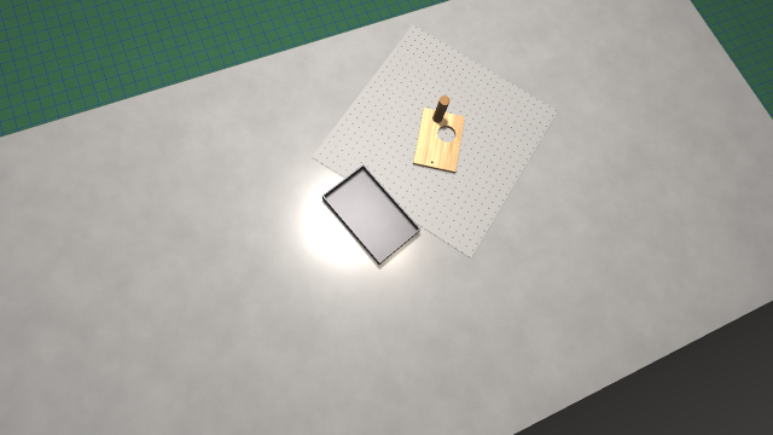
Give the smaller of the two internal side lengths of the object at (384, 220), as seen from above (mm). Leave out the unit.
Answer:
93
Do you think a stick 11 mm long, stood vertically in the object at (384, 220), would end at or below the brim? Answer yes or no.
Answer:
Yes
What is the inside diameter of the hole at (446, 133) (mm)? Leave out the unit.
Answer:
36
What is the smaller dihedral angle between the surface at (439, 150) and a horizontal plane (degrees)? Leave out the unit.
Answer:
0
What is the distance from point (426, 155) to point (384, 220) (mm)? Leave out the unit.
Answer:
153
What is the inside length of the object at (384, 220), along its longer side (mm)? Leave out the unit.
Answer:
156
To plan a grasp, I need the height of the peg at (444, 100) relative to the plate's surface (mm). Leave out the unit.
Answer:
69
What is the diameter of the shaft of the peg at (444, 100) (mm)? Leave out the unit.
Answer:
19
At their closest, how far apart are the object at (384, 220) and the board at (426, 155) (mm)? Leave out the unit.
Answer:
78
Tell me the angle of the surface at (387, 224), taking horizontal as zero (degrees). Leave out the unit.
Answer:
0
